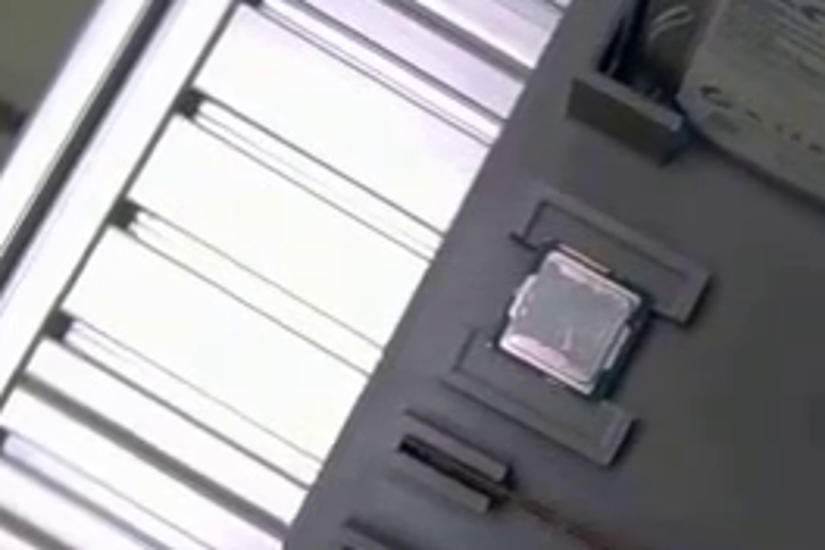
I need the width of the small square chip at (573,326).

36 mm.

